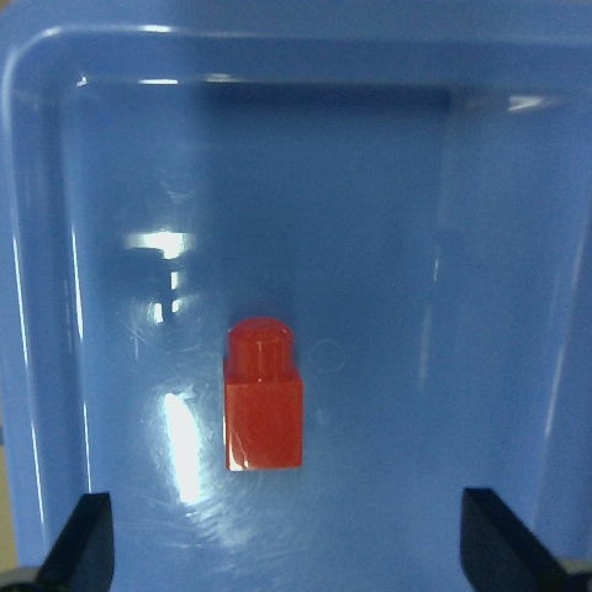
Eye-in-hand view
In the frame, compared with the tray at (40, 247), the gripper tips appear lower.
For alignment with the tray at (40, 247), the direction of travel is left.
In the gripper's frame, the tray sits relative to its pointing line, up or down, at 3in up.
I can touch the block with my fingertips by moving 0in left, 0in up and 3in forward.
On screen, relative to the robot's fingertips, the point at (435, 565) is lower.
